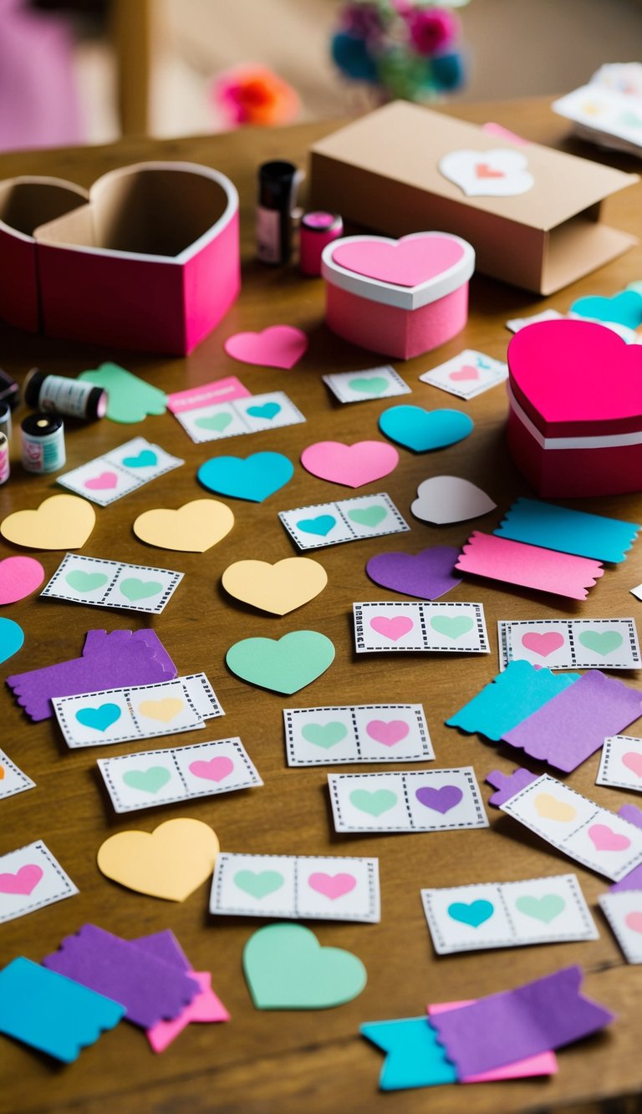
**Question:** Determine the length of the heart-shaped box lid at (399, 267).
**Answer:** 3.5 inches

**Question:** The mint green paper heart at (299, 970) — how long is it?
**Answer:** 2.0 inches

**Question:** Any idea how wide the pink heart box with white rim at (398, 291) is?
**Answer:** 3.2 inches

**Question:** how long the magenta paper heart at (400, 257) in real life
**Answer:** 2.9 inches

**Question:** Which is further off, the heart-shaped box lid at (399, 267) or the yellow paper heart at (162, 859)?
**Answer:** the heart-shaped box lid

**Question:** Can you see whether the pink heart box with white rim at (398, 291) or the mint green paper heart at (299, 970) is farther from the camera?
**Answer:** the pink heart box with white rim

